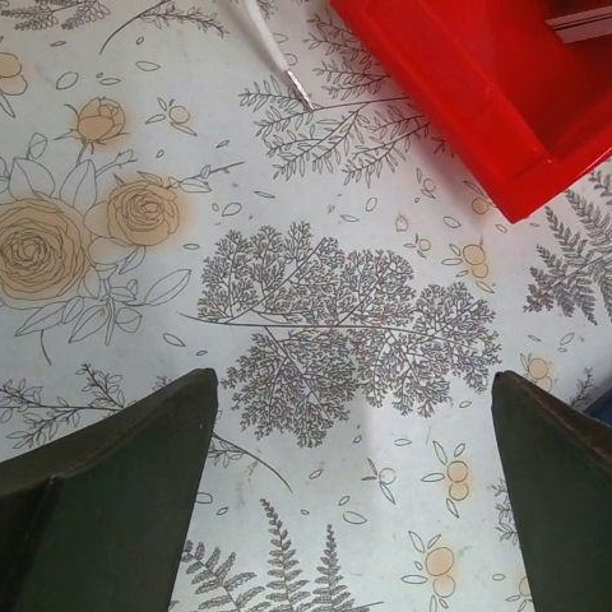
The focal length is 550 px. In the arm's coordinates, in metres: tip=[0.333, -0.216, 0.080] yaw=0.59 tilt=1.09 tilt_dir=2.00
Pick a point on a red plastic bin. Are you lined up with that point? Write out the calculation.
Red plastic bin: at (534, 102)
Going straight down, the gripper lands at: (302, 391)
Error right in the picture ≈ 0.112 m
Error up in the picture ≈ 0.144 m
Picture right, in the arm's axes = (cos(yaw), sin(yaw)) = (cos(0.59), sin(0.59)) = (0.831, 0.556)
Picture up, in the arm's axes = (-sin(yaw), cos(yaw)) = (-0.556, 0.831)
Move = error right · picture right + error up · picture up = 0.112 · (0.831, 0.556) + 0.144 · (-0.556, 0.831) = (0.013, 0.182) m
New position = tip + move = (0.333, -0.216) + (0.013, 0.182) = (0.346, -0.034) m
Length of the move = √(0.013² + 0.182²) = 0.182 m
Lined up (within 0.02 m)? 0.182 ≥ 0.02, so no
